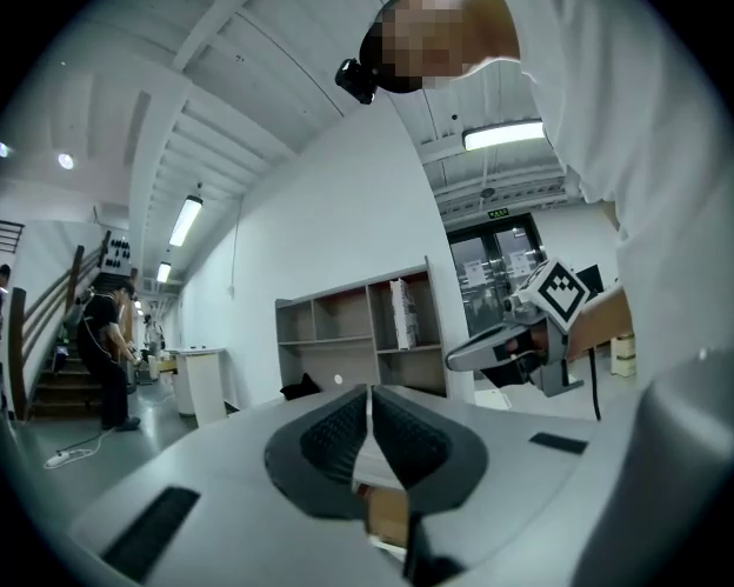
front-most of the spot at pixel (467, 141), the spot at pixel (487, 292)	the spot at pixel (467, 141)
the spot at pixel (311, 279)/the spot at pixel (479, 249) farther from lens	the spot at pixel (479, 249)
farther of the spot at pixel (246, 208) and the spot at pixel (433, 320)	the spot at pixel (246, 208)
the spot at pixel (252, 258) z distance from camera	1.47m
